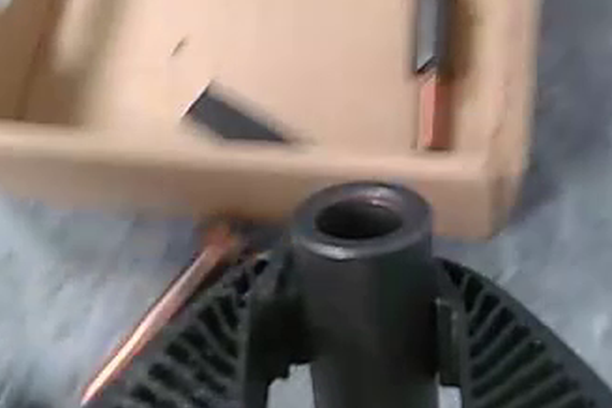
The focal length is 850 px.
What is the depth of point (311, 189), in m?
0.246
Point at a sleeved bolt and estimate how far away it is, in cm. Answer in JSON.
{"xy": [433, 57], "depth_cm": 29.0}
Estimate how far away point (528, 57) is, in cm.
24.6
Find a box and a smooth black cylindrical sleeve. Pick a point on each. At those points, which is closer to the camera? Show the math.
Box: at (171, 165), depth ~ 24.1 cm
Smooth black cylindrical sleeve: at (362, 345), depth ~ 12.2 cm
Comparison: 12.2 < 24.1
Closer to the camera: smooth black cylindrical sleeve
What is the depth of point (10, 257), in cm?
29.6
